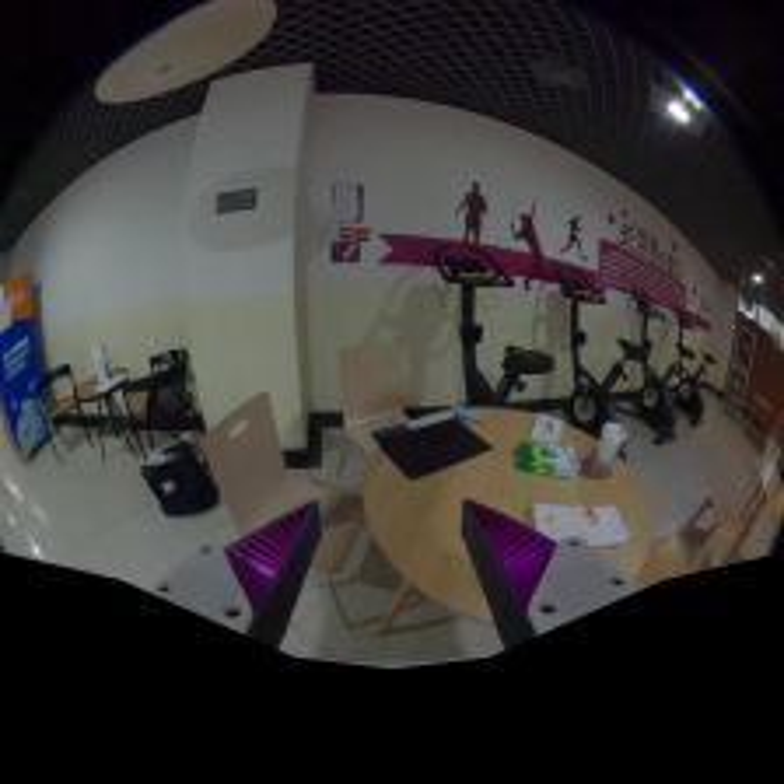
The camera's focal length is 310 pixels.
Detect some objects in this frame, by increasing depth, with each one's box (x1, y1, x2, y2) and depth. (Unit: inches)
white paper sheet: [532, 504, 626, 546], 23.5 in
white cup: [595, 424, 626, 469], 30.0 in
green tissue pack: [514, 441, 581, 476], 33.0 in
wooden chair: [203, 392, 364, 574], 39.3 in
white paper sheet: [528, 413, 564, 444], 40.1 in
black backpack: [140, 444, 220, 518], 53.9 in
black chair: [122, 364, 192, 455], 58.7 in
black chair: [150, 350, 189, 374], 63.9 in
wooden chair: [340, 343, 410, 455], 68.3 in
white paper sheet: [332, 182, 364, 224], 69.7 in
black exercise bike: [434, 245, 553, 406], 71.3 in
black exercise bike: [556, 266, 648, 438], 87.1 in

